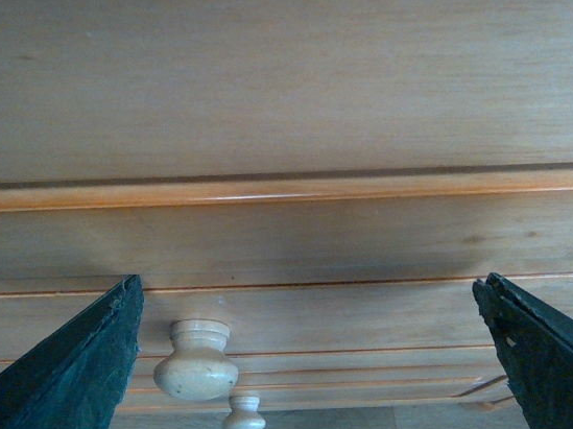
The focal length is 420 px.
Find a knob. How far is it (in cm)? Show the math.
Location: (197, 360)
Edge pixels: (196, 319), (196, 400)
Span in pixels = 400 - 319 = 81 px
Physical span: about 2.2 cm
Depth = focal length * physical span / span in pixels = 420 * 2.2 / 81 = 11.4 cm
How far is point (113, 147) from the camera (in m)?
0.07
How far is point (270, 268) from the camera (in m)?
0.10
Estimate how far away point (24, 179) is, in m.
0.07
